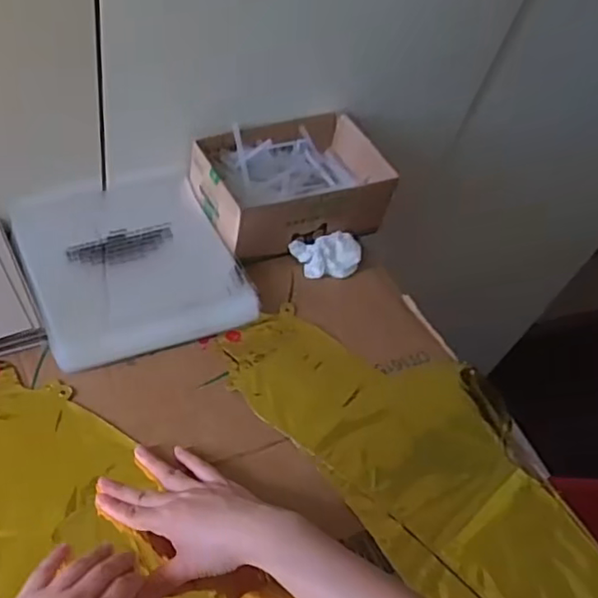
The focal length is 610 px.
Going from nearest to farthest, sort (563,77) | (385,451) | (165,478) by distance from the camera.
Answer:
(165,478) → (385,451) → (563,77)

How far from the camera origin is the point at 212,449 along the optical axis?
51.8 centimetres

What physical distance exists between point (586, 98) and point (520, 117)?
104 mm

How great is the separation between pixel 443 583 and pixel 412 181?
44.28 inches

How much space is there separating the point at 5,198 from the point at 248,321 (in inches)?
12.33

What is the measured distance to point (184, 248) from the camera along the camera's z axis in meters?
0.666

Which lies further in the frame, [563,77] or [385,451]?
[563,77]

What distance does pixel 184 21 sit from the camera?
2.371 feet

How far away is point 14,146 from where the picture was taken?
68.1cm

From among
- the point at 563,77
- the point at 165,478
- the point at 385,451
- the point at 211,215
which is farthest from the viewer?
the point at 563,77

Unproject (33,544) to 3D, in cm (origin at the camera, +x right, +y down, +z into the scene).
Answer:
(-20.6, 19.0, 42.1)

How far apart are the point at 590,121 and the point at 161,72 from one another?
878 millimetres

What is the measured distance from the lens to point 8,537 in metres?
0.420

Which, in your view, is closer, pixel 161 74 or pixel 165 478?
pixel 165 478

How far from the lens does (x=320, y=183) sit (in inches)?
30.31

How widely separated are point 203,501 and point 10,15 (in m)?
0.525

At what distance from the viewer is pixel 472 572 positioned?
0.507 meters

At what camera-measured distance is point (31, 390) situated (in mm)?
516

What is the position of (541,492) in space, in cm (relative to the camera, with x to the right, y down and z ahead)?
(20.6, 17.5, 57.1)

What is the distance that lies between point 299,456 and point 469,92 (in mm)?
534

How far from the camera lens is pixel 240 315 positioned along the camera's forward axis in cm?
62.4

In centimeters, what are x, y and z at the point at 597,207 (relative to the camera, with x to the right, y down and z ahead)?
(50.9, -13.1, 133.8)

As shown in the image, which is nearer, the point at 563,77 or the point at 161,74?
the point at 161,74
